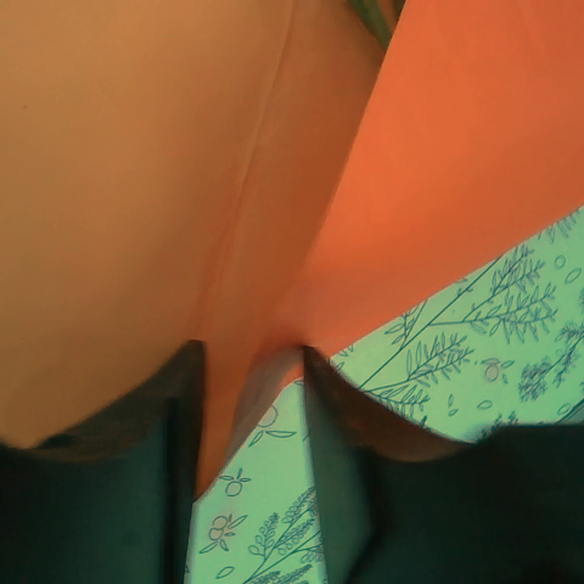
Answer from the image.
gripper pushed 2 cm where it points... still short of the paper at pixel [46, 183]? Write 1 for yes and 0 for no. 1
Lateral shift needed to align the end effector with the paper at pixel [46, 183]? 6.1 cm to the left.
